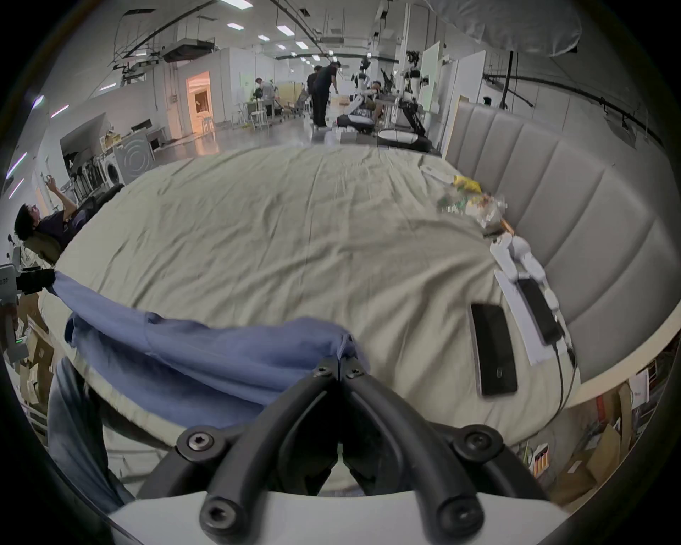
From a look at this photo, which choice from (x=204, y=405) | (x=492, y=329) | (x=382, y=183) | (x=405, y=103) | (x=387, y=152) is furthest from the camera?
(x=405, y=103)

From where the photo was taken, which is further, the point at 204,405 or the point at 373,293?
the point at 373,293

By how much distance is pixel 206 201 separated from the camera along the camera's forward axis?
469 millimetres

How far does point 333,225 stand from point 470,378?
363 millimetres

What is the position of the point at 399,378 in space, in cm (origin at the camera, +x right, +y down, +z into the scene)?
(7.3, 13.0, 21.9)

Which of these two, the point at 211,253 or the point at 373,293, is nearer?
the point at 373,293

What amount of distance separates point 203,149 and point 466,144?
4636mm

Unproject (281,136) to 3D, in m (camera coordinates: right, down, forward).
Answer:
(-1.162, -2.686, 3.266)

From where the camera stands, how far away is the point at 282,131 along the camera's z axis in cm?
356.5

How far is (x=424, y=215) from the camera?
1.470ft

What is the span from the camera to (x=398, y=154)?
31.75 inches

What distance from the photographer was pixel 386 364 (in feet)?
0.755

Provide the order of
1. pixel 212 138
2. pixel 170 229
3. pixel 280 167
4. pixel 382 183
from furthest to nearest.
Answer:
pixel 212 138 → pixel 280 167 → pixel 382 183 → pixel 170 229

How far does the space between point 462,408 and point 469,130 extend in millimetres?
958

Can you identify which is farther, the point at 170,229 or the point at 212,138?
the point at 212,138

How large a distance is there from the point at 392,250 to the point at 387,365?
0.212m

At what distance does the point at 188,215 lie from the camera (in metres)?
0.421

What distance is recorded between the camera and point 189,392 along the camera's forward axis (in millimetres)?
168

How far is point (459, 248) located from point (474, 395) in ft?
0.970

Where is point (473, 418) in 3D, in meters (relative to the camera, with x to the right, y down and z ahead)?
(0.172, 0.189, 0.178)

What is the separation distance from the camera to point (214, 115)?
170.60 inches

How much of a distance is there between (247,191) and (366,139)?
3.213 meters

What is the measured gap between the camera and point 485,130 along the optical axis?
1.627 feet
